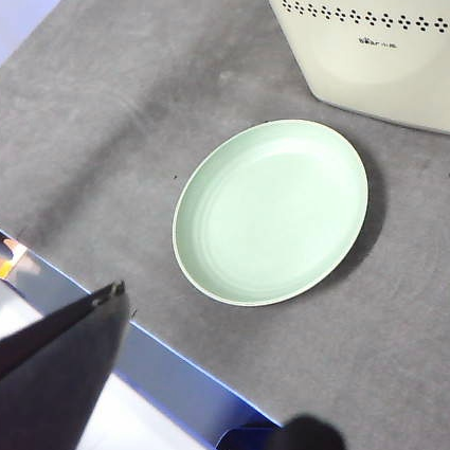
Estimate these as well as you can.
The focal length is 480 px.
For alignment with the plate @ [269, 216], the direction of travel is left.
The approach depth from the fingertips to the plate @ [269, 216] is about 0.316 m.
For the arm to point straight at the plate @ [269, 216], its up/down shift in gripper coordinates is 0.110 m down.
